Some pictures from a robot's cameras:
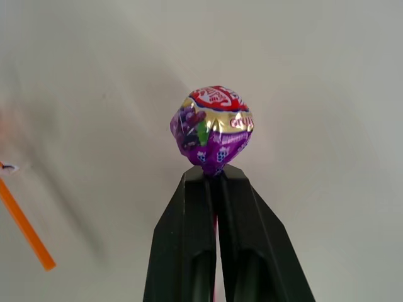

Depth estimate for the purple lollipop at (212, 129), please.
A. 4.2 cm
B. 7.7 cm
B
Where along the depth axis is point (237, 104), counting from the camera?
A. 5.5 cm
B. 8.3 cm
B
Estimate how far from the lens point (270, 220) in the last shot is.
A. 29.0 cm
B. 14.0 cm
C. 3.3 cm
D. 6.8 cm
D
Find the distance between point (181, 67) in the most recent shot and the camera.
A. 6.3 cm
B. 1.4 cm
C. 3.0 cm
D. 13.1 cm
D
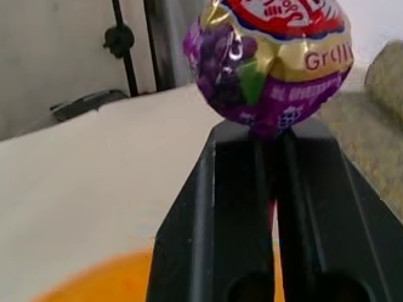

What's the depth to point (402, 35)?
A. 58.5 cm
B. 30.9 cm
A
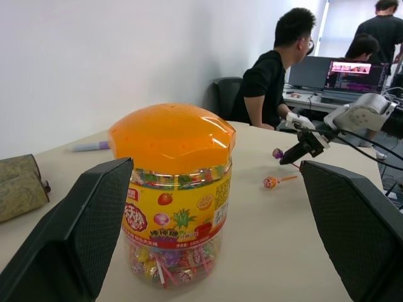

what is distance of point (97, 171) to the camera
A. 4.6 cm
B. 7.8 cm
B
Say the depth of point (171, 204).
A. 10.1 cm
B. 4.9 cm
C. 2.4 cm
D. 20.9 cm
D
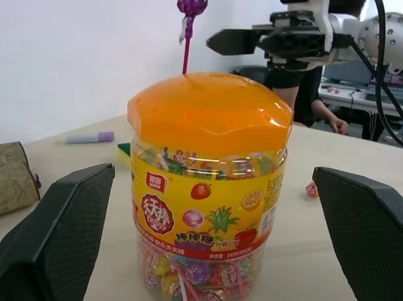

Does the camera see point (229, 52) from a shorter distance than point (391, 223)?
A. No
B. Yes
A
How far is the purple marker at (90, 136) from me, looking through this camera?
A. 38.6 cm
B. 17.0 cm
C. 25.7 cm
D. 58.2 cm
D
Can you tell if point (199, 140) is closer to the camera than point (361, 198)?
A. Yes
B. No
B
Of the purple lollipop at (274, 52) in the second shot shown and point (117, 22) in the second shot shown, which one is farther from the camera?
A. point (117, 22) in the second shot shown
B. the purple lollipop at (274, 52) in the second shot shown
A
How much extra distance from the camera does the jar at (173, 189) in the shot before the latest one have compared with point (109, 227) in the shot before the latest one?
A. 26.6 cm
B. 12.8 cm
B
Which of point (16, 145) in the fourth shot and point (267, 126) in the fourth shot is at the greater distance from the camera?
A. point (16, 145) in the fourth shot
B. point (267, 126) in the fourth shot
A
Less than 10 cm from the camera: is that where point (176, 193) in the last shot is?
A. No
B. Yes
A
